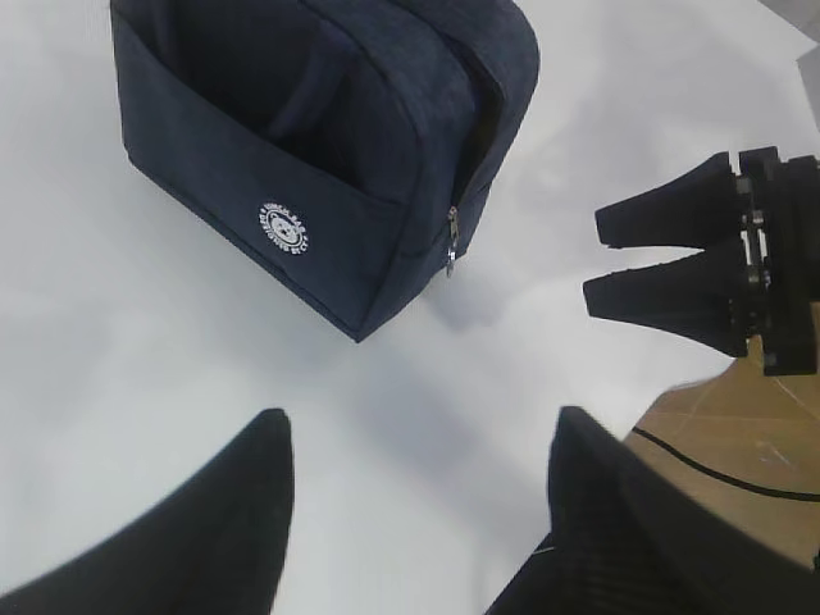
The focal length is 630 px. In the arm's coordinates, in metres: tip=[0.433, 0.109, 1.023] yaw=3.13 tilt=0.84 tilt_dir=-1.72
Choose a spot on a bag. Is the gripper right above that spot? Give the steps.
Bag: at (327, 142)
Where the gripper would land: (338, 551)
Offset right in the image ≈ -0.025 m
Offset up in the image ≈ 0.172 m
Image right, in the arm's axes = (cos(yaw), sin(yaw)) = (cos(3.13), sin(3.13)) = (-1.000, 0.012)
Image up, in the arm's axes = (-sin(yaw), cos(yaw)) = (-0.012, -1.000)
Move = offset right × image right + offset up × image up = -0.025 × (-1.000, 0.012) + 0.172 × (-0.012, -1.000) = (0.023, -0.172) m
Goal = tip + move = (0.433, 0.109) + (0.023, -0.172) = (0.456, -0.063) m
Distance to move = √(0.023² + (-0.172)²) = 0.174 m
Lined up (within 0.02 m)? 0.174 ≥ 0.02, so no
